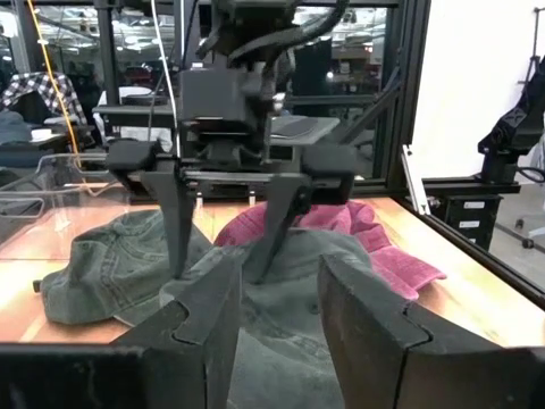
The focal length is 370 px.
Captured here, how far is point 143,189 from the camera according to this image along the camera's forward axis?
11.04 inches

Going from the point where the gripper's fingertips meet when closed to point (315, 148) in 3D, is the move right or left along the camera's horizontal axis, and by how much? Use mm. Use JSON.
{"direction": "right", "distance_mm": 27}

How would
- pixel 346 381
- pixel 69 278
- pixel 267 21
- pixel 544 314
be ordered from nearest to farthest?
pixel 346 381
pixel 267 21
pixel 69 278
pixel 544 314

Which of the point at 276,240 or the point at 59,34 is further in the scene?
the point at 59,34

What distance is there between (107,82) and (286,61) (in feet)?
4.059

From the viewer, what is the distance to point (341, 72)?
318.1cm

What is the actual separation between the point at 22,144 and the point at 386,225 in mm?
1787

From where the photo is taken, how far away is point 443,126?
79.5cm

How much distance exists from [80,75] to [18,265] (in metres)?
3.032

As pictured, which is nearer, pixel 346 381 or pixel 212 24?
pixel 346 381

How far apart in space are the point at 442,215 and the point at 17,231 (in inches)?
31.14

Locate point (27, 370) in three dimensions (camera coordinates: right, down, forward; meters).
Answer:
(-0.023, 0.016, 0.033)

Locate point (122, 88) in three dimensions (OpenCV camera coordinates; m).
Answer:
(-0.585, -0.452, 1.393)

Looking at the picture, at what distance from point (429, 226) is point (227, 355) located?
0.637 metres

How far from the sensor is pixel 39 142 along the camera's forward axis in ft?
5.691

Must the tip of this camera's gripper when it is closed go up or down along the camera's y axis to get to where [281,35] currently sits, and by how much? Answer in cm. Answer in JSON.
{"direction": "up", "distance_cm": 13.2}

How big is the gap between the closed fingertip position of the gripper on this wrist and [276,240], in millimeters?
149

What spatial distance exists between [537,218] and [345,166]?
2.774 m

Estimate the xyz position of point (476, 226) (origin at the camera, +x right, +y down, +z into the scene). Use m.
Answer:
(0.439, 0.048, 0.821)

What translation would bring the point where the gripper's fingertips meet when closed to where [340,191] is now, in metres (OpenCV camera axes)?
(0.044, -0.029, 0.154)

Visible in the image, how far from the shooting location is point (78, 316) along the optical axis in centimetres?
35.6

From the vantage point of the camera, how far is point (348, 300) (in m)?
0.081

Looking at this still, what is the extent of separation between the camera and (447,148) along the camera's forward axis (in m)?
0.817

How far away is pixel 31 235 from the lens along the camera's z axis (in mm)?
494

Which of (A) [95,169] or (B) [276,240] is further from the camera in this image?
(A) [95,169]

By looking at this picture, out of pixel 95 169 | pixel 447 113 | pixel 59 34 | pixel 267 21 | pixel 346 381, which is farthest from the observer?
pixel 59 34

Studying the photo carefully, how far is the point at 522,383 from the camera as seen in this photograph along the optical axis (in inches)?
1.50
